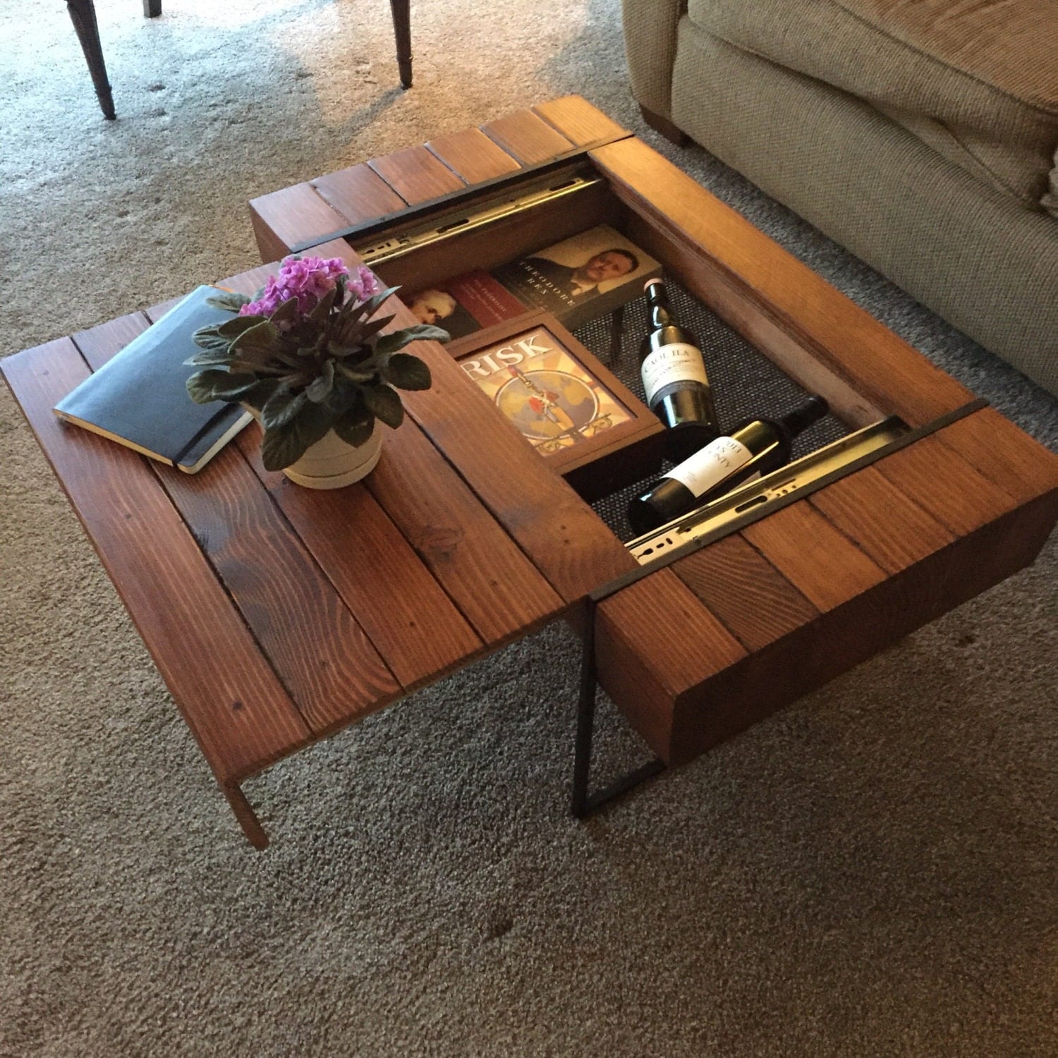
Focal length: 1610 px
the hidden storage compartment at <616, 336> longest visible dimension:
0.66 m
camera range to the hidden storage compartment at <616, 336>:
2.22 m
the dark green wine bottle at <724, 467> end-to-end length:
0.28 m
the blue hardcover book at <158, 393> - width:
0.17 m
